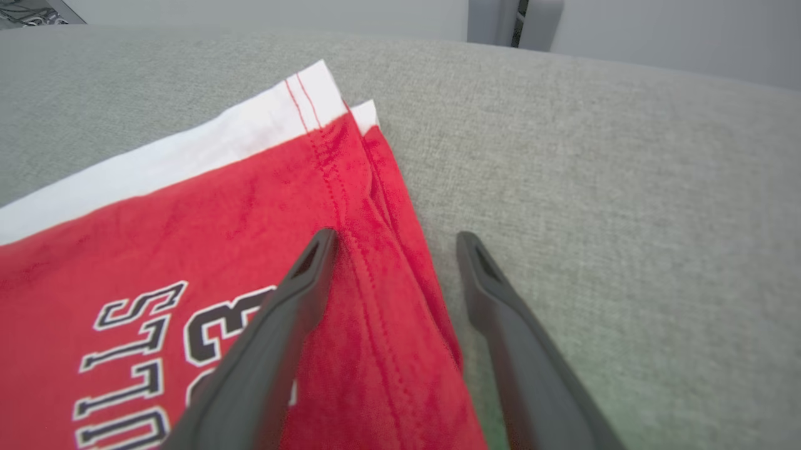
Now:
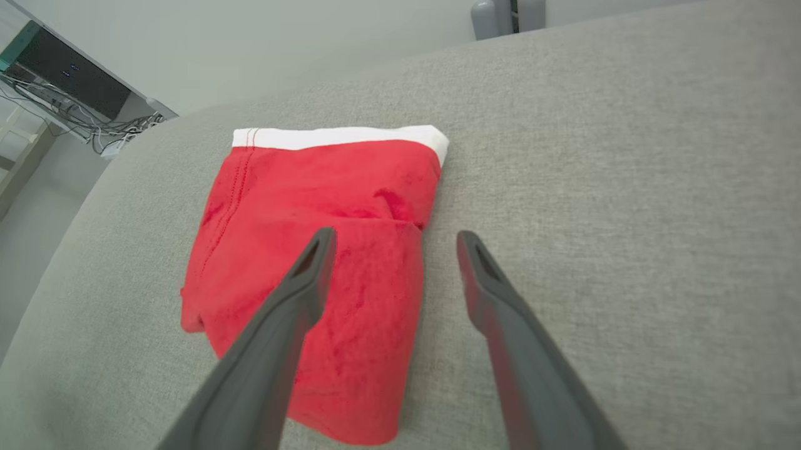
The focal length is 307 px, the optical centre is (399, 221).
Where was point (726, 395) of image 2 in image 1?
out of view
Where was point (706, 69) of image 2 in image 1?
out of view
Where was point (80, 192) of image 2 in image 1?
out of view
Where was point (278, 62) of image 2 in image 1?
out of view
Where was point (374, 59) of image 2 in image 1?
[337, 18]
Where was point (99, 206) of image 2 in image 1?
out of view
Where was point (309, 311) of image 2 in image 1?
on the gripper
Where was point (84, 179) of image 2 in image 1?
out of view
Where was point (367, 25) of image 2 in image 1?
out of view
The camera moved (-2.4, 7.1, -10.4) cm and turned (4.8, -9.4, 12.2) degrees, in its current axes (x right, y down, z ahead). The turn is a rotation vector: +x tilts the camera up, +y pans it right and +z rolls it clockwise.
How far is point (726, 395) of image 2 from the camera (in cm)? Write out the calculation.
Same point in image 1: out of view, so can't triangulate
Depth by eye ≈ 10.8 cm
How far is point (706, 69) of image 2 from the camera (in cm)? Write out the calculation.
Same point in image 1: out of view, so can't triangulate
Depth by eye ≈ 17.2 cm
